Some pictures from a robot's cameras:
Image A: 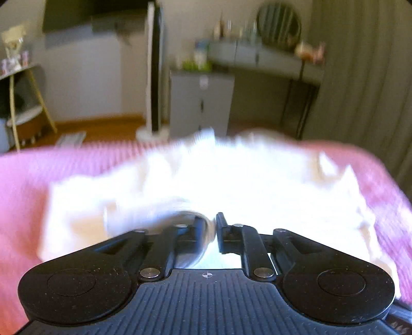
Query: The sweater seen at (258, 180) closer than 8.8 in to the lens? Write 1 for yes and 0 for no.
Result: 0
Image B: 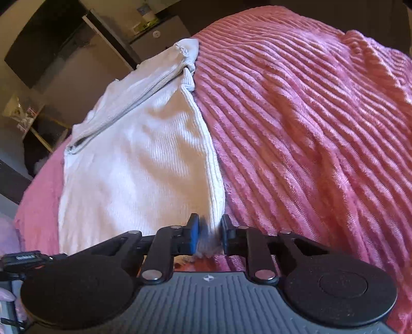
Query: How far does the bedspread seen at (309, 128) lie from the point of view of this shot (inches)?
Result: Roughly 6.2 in.
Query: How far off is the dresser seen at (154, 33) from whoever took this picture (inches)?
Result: Roughly 41.1 in.
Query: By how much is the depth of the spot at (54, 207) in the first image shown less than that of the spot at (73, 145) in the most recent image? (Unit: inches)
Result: 8.2 in.
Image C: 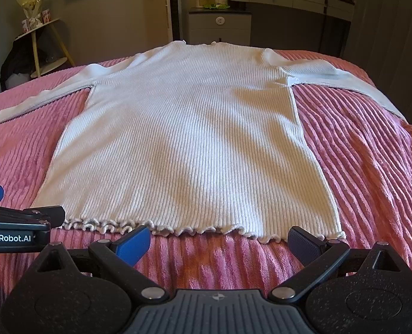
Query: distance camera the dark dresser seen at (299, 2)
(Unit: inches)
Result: Roughly 42.2 in.
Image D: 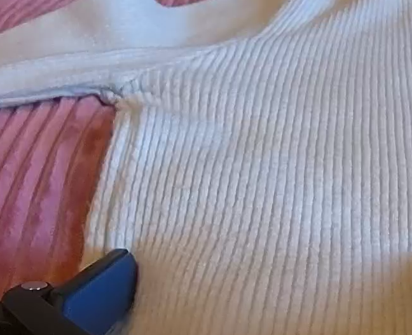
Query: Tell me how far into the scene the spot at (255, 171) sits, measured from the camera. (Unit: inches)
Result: Roughly 7.4 in.
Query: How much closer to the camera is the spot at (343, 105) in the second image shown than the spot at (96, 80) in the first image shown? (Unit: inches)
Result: 45.6 in.
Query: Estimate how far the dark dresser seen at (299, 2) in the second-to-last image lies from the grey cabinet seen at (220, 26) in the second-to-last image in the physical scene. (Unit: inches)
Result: Roughly 21.9 in.
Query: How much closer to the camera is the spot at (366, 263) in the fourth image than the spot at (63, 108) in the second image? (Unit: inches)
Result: 57.0 in.
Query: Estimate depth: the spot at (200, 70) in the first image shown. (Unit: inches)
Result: Roughly 43.9 in.
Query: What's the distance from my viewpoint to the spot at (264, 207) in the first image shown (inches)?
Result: Roughly 10.5 in.
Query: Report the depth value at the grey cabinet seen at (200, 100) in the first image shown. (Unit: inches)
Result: Roughly 46.6 in.
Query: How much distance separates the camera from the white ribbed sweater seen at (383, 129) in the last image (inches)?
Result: Roughly 8.1 in.
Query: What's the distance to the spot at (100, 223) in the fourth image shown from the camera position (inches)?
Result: Roughly 6.7 in.
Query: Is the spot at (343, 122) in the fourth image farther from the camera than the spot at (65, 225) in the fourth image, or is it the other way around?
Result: The spot at (343, 122) in the fourth image.
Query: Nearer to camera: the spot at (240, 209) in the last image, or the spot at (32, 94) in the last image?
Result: The spot at (240, 209) in the last image.
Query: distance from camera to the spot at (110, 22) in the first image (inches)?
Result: Roughly 41.2 in.
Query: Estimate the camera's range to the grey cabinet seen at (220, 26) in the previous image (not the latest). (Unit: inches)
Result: Roughly 48.8 in.
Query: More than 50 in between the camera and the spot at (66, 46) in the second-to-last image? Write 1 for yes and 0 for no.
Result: 1
